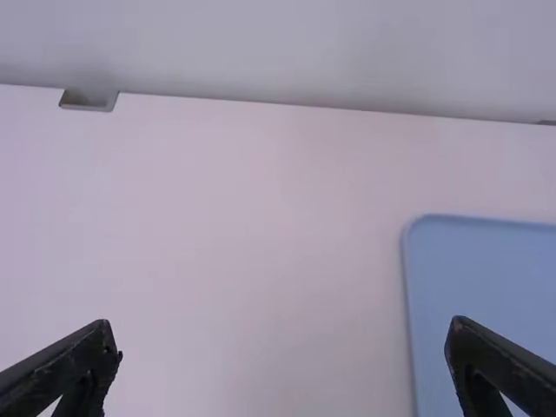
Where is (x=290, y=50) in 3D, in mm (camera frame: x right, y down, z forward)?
(13, -178, 374)

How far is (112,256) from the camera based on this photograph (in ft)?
1.05

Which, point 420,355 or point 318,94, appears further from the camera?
point 318,94

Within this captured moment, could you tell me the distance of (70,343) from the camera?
77mm

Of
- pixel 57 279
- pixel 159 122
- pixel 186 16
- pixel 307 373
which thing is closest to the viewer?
pixel 307 373

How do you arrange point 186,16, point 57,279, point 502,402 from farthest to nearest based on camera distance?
point 186,16 → point 57,279 → point 502,402

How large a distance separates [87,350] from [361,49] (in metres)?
0.38

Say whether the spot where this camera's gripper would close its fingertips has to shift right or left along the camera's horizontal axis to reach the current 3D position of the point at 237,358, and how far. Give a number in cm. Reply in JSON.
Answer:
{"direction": "left", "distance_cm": 3.6}

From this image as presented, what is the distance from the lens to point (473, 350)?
0.08 metres

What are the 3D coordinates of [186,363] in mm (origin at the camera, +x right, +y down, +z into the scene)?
(-77, 126, 282)

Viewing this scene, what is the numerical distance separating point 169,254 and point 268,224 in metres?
0.10

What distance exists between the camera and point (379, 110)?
1.442 feet

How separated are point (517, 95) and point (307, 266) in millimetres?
332

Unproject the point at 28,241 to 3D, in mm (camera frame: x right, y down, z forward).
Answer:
(-240, 28, 322)

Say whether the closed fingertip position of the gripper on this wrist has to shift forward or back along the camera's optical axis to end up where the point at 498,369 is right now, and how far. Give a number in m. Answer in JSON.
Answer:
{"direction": "back", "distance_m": 0.022}

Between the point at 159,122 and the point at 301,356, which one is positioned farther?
the point at 159,122

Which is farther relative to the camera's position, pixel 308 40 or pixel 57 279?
pixel 308 40

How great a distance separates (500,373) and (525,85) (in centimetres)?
43.9

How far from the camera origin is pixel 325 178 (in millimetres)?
368

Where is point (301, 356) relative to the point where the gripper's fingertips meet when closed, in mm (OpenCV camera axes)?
(18, 87, 193)

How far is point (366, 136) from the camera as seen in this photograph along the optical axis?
0.40 metres

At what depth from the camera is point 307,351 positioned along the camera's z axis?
29.0 cm

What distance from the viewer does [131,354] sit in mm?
283

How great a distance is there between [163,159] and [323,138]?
0.18 meters

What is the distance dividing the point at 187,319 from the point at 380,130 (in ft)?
0.97

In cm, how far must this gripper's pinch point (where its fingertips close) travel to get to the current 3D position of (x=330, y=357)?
21.7

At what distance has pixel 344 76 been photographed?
0.40 metres
